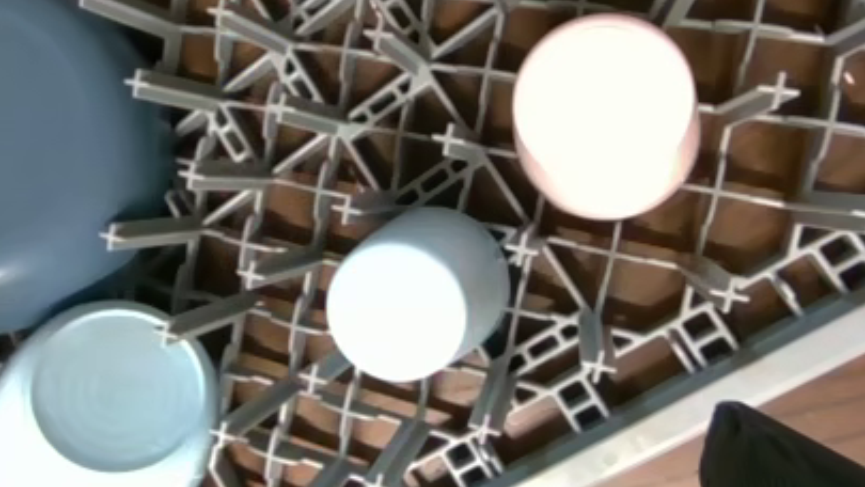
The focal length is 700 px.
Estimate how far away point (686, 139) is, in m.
0.235
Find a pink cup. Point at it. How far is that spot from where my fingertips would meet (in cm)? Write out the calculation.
Where the fingertips would meet: pixel (348, 464), depth ≈ 9.5 cm
Pink cup: pixel (605, 103), depth ≈ 23.0 cm
Forward = object depth - fingertip depth = 23.0 - 9.5 = 13.5 cm
Right of the fingertips ≈ 8.5 cm
Down from the fingertips ≈ -7.0 cm
Straight-line distance = sqrt(forward^2 + right^2 + down^2) = sqrt(13.5^2 + 8.5^2 + (-7.0)^2) = 17.4 cm
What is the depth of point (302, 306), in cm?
38.5
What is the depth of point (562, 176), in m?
0.239
